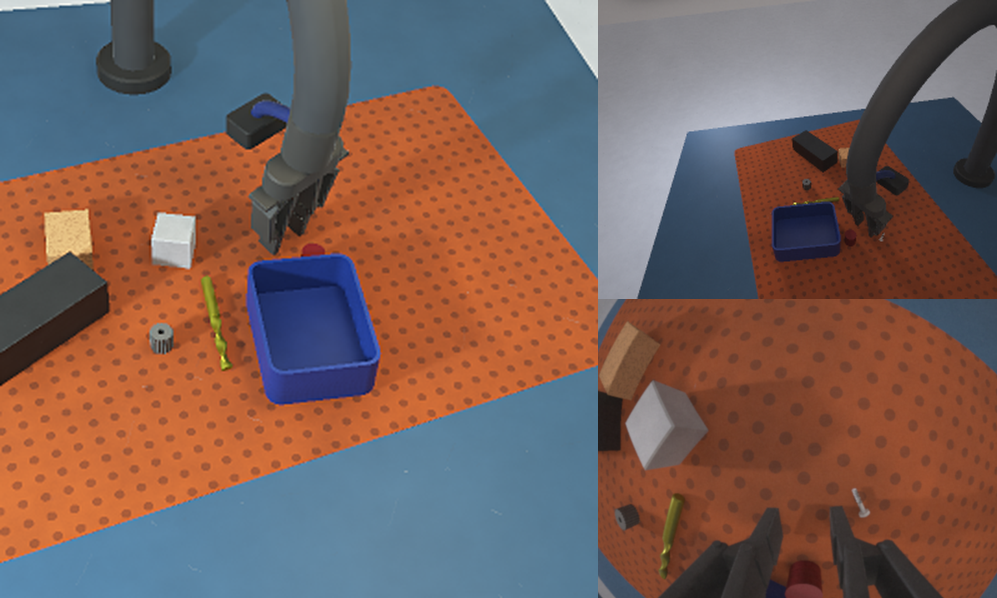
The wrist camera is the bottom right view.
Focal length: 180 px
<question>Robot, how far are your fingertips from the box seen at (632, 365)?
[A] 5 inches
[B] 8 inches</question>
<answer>B</answer>
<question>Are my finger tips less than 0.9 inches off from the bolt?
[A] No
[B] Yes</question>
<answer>A</answer>
